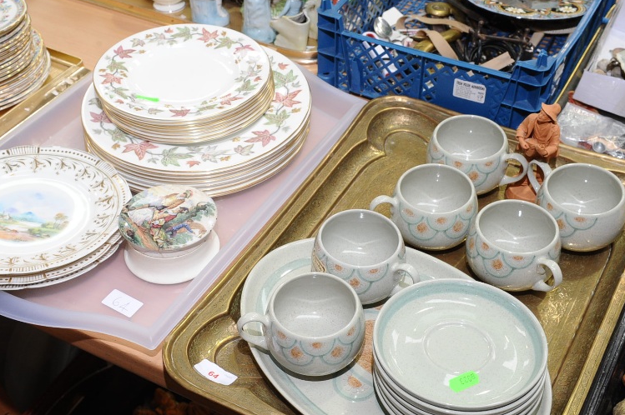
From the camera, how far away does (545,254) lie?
917 mm

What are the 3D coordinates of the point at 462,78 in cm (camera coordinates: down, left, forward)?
(-22, -26, 121)

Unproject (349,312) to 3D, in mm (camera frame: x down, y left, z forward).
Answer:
(132, -46, 878)

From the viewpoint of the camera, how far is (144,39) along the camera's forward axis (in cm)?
132

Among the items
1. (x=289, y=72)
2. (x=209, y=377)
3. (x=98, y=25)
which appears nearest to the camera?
(x=209, y=377)

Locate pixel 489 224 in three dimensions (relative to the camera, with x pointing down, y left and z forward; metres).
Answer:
(0.02, -0.25, 1.01)

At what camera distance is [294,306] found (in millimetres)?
893

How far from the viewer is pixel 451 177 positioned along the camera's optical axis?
1.05 meters

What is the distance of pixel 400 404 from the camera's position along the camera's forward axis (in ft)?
2.53

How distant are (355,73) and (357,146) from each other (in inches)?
7.4

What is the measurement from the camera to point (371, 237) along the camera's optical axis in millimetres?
987

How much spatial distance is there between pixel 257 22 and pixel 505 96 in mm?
547

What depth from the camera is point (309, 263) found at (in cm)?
101

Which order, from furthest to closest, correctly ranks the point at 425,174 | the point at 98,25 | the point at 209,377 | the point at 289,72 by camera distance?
the point at 98,25
the point at 289,72
the point at 425,174
the point at 209,377

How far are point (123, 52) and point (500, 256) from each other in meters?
0.77

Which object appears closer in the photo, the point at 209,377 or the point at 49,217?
the point at 209,377

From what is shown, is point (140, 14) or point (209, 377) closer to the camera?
point (209, 377)

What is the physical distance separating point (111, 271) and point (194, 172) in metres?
0.20

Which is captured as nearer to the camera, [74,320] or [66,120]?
[74,320]

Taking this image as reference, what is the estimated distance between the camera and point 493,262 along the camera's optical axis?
927 mm

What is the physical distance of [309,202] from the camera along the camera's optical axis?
1.10 metres

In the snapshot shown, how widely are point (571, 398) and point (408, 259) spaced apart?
28cm

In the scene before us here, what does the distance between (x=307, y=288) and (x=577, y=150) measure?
54cm
